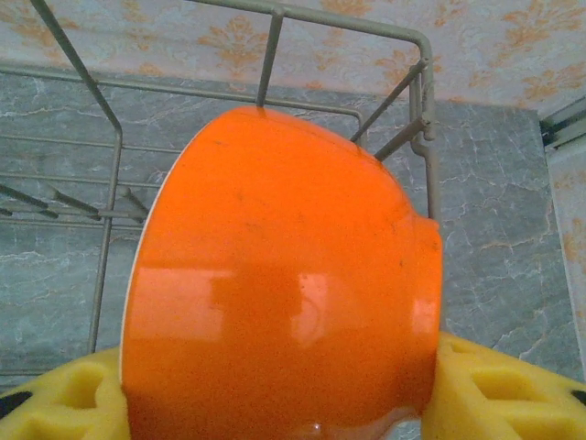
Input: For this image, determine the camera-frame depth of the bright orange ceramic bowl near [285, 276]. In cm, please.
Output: 7.1cm
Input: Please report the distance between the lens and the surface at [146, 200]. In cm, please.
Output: 27.2cm
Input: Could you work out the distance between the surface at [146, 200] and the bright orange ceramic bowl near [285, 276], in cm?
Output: 23.1cm
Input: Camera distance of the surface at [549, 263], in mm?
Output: 330mm
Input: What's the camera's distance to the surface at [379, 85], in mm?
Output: 324mm
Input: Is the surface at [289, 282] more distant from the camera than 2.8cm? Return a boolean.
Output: True
